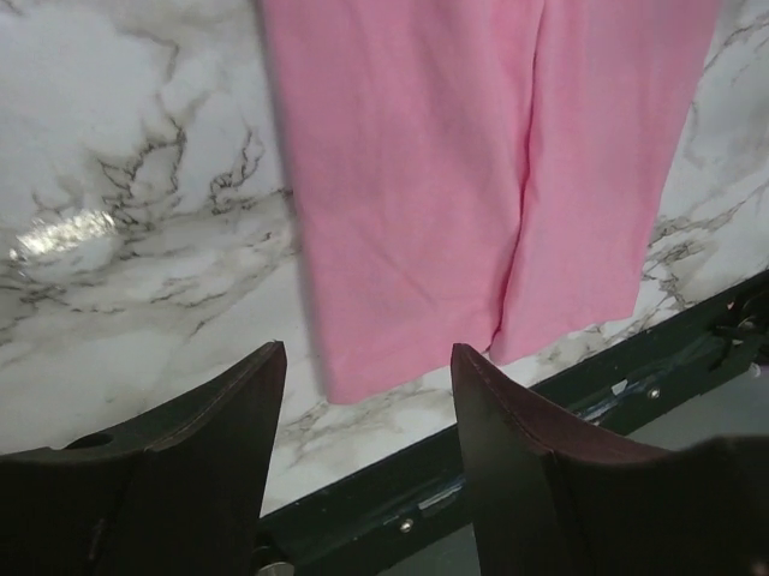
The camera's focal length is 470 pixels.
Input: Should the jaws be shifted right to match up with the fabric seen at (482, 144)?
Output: Yep.
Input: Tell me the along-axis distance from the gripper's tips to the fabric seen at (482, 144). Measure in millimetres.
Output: 102mm.
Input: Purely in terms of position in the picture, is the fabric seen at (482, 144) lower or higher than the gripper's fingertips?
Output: Higher.
